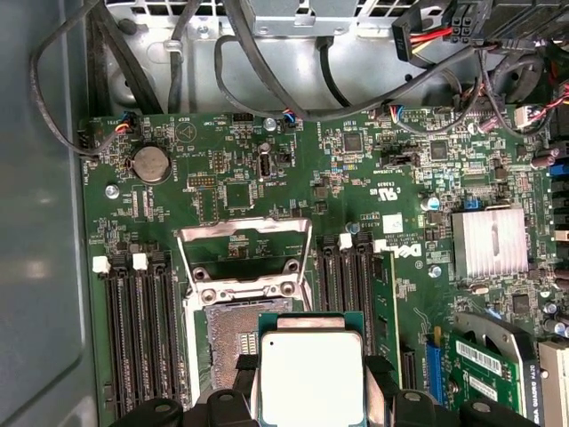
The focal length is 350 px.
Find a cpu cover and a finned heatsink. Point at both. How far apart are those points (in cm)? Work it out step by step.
Cpu cover: pixel (245, 229), depth ≈ 21.1 cm
Finned heatsink: pixel (488, 242), depth ≈ 22.2 cm
Offset across the image ≈ 15.3 cm
Depth offset = 22.2 − 21.1 = 1.1 cm
Total distance = √(offset across the image² + depth offset²) = √(15.3² + 1.1²) = 15.3 cm
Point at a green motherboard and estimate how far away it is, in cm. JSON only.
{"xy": [267, 179], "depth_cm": 21.4}
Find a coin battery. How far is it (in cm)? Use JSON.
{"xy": [151, 164], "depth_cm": 20.1}
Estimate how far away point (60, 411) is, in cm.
16.6
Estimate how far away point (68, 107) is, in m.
0.194
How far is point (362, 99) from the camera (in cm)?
23.8
